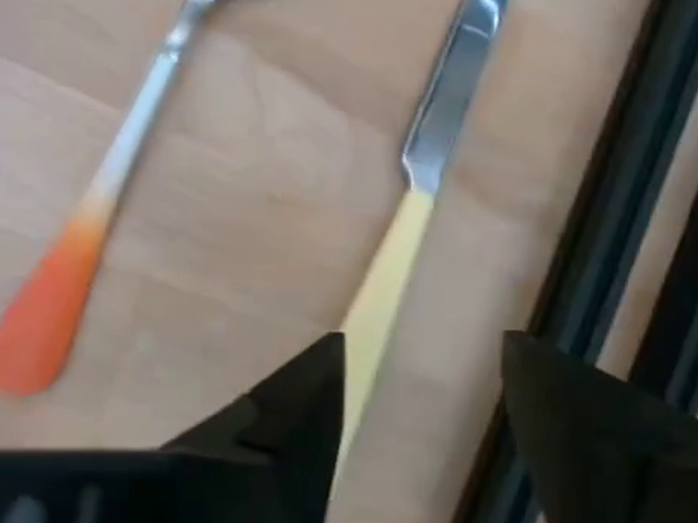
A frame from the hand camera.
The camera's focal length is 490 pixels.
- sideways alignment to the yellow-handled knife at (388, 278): 0.006 m to the left
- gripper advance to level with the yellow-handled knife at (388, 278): 0.062 m
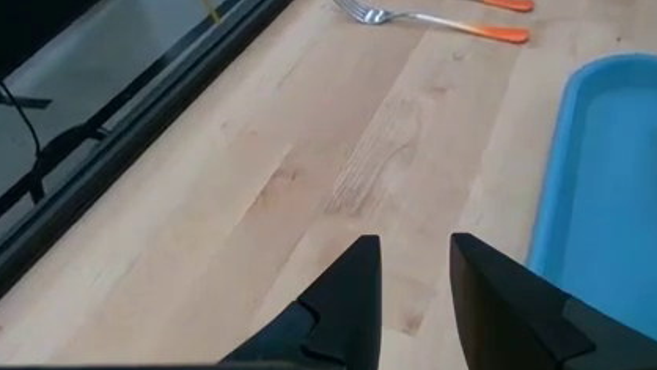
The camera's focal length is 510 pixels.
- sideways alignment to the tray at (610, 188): 0.162 m to the right
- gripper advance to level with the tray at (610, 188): 0.230 m
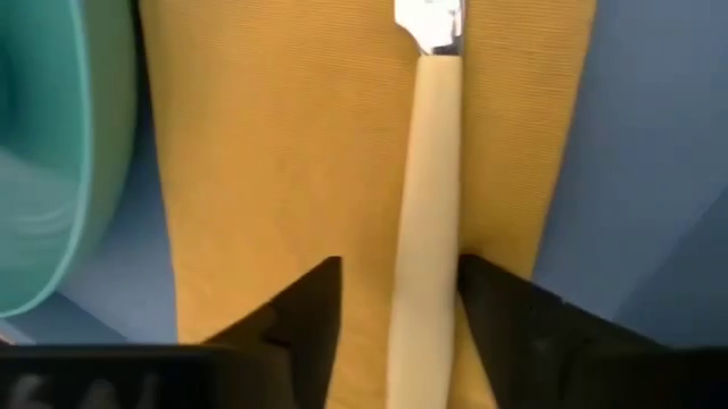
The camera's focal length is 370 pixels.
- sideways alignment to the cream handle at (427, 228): 0.004 m to the right
